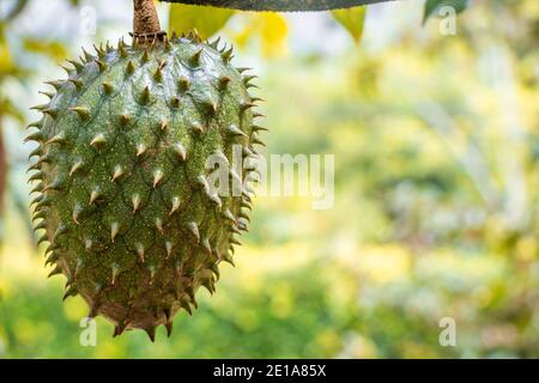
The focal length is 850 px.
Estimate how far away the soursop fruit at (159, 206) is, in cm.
46.7
